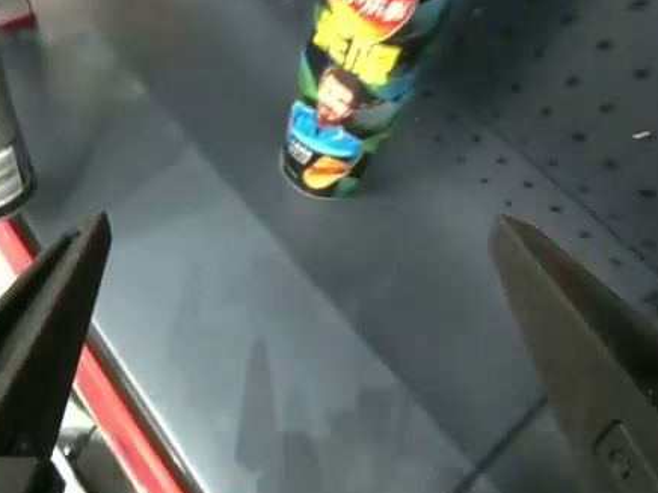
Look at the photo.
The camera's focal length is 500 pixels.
**Question:** Order the spot at (47, 219) and the spot at (130, 101) by distance to the camera: which is closest?
**Answer:** the spot at (47, 219)

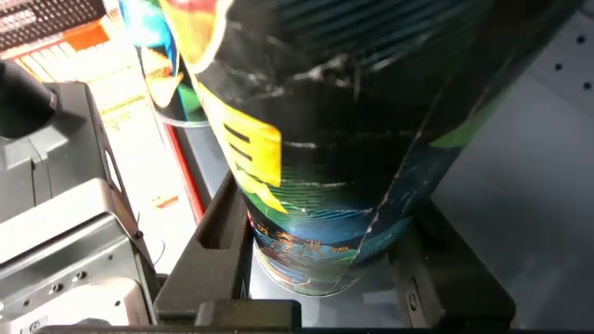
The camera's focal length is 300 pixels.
**Question:** Order the spot at (30, 82) and the spot at (519, 93) by distance to the camera: which is closest?
**Answer:** the spot at (519, 93)

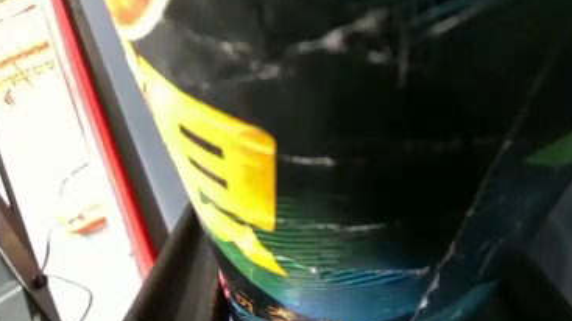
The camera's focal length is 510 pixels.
**Question:** Order the spot at (86, 55) and the spot at (22, 264) by distance to the camera: which is closest?
**Answer:** the spot at (86, 55)

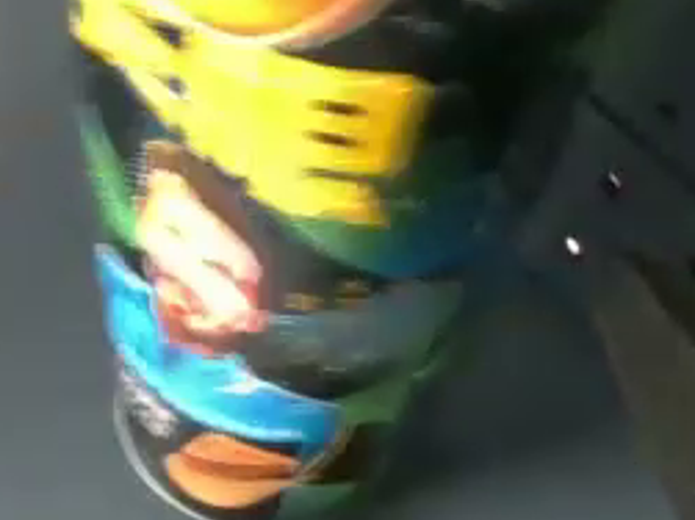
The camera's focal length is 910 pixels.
**Question:** Order the spot at (26, 275) and the spot at (344, 112) by distance to the camera: which is closest?
**Answer:** the spot at (344, 112)

